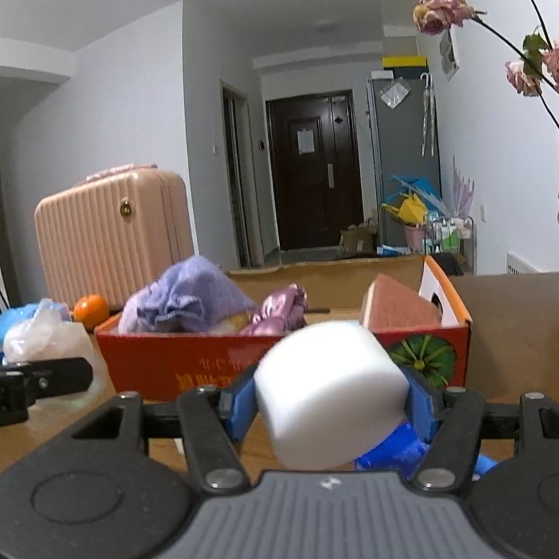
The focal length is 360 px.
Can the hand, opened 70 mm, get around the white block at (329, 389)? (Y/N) Y
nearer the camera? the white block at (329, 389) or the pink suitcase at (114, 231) The white block is in front.
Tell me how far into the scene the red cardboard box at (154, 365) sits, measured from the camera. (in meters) Maybe 0.281 m.
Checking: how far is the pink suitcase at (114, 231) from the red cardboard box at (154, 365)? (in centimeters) About 33.9 cm apart.
